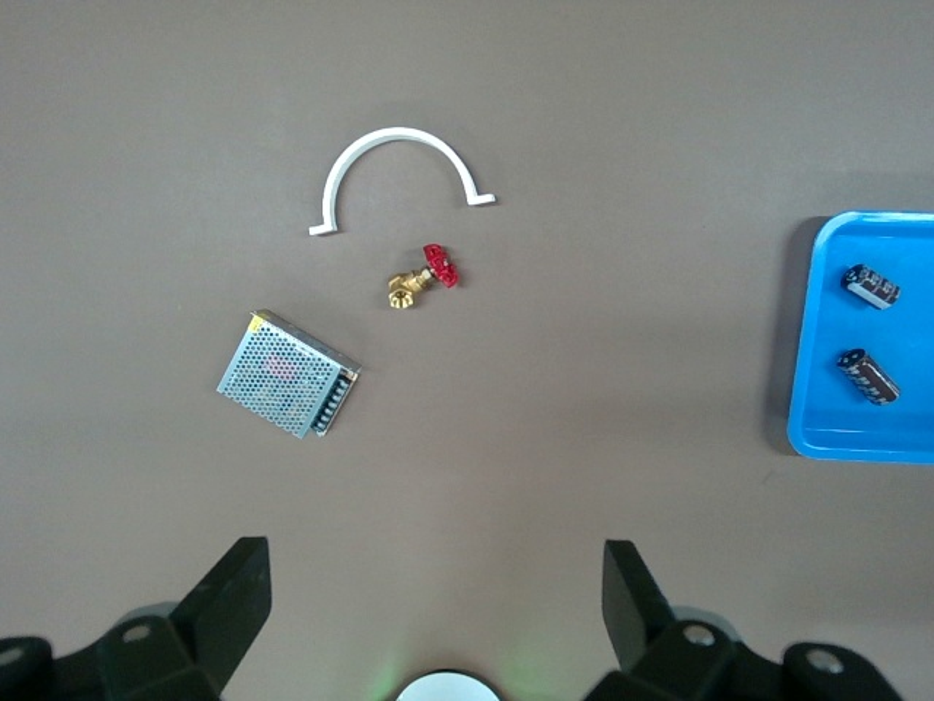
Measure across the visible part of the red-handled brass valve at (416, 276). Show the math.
True span ~ 7.3 cm
Edge pixels: (389, 289), (450, 260)
Span in pixels = sqrt((450 - 389)**2 + (289 - 260)**2) = 68 px
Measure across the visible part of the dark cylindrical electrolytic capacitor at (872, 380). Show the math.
True span ~ 7.0 cm
Edge pixels: (847, 353), (891, 402)
Span in pixels = sqrt((891 - 847)**2 + (402 - 353)**2) = 66 px
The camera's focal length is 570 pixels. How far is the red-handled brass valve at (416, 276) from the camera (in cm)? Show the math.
Depth = focal length * true span / span in pixels = 570 * 7.3 / 68 = 61.2 cm
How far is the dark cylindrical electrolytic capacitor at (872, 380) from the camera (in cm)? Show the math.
Depth = focal length * true span / span in pixels = 570 * 7.0 / 66 = 60.5 cm
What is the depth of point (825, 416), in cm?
63.6
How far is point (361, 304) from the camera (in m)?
0.637
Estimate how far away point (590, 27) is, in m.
0.573
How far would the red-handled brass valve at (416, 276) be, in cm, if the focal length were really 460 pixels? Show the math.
Depth = focal length * true span / span in pixels = 460 * 7.3 / 68 = 49.4 cm
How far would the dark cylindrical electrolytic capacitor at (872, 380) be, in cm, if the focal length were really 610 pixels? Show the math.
Depth = focal length * true span / span in pixels = 610 * 7.0 / 66 = 64.7 cm
